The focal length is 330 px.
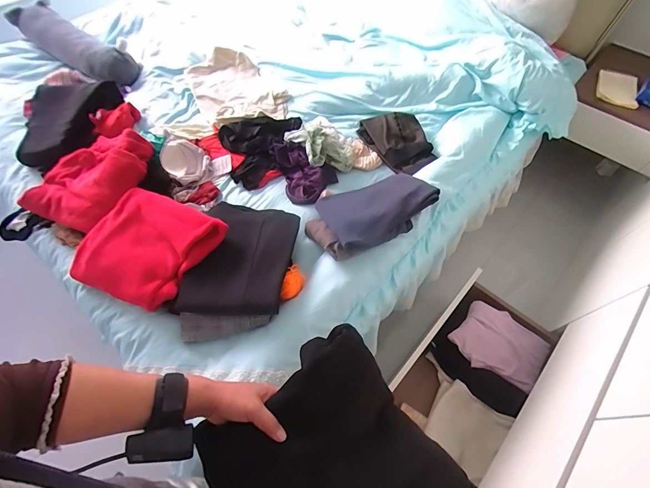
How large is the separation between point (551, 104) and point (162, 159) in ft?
4.369

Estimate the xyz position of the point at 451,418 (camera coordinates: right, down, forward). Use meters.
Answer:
(0.424, 0.584, 1.112)

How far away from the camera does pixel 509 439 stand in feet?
2.960

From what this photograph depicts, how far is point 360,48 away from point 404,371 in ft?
4.235

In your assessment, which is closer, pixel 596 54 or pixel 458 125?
pixel 458 125

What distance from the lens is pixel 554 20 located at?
126.9cm

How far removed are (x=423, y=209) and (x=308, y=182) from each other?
35.3 cm

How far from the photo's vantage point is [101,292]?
2.643 feet

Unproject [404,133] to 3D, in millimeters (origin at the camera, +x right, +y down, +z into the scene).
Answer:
(268, -371, 1114)

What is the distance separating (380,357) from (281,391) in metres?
1.349

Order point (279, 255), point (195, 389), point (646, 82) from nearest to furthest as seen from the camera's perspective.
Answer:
1. point (195, 389)
2. point (279, 255)
3. point (646, 82)

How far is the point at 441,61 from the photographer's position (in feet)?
4.289

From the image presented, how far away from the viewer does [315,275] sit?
0.829 m

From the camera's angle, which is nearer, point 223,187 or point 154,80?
point 223,187

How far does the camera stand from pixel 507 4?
1.268 metres

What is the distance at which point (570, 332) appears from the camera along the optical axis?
1.024 m

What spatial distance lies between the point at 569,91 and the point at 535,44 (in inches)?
8.57

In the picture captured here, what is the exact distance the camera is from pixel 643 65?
1424 mm

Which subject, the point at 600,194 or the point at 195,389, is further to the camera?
the point at 600,194

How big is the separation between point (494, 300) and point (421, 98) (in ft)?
2.565

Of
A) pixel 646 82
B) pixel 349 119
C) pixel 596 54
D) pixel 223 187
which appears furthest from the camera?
pixel 596 54

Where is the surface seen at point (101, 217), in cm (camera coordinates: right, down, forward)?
(-58.7, -6.9, 87.0)

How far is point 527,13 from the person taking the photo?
4.082 feet
